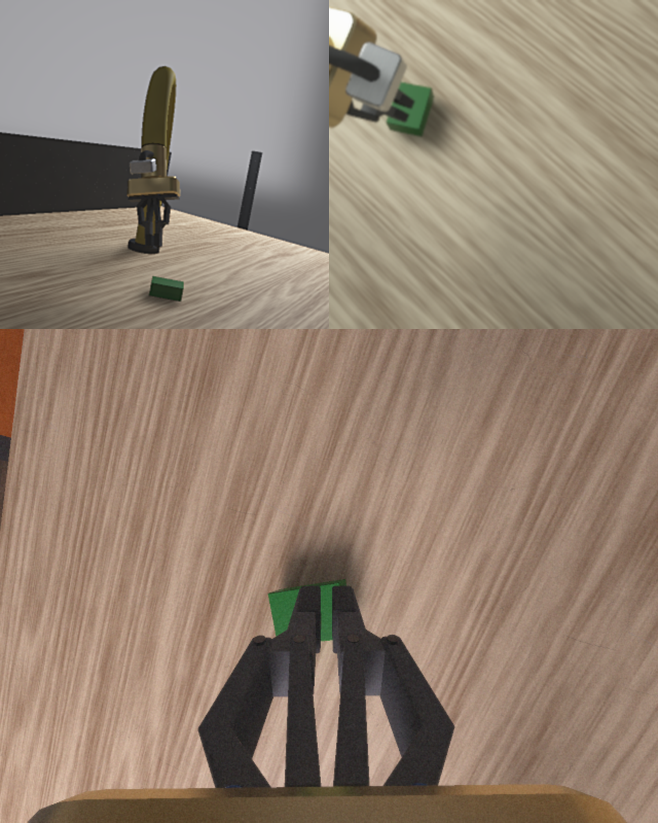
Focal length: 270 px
**Question:** Depth of the point at <539, 349> from the viewer? Tell me briefly.
**Answer:** I'd estimate 19.6 centimeters.

**Question:** how far is the point at <284, 456> from the point at <504, 484> in real life
Tell me briefly.
**Answer:** Straight line: 18.9 centimeters.

**Question:** distance camera the point at <504, 484>
Tell me briefly.
**Answer:** Estimated at 21.0 centimeters.

**Question:** camera-to-point at <47, 673> minus camera-to-point at <284, 456>? Tell me briefly.
**Answer:** That's about 11.5 centimeters.

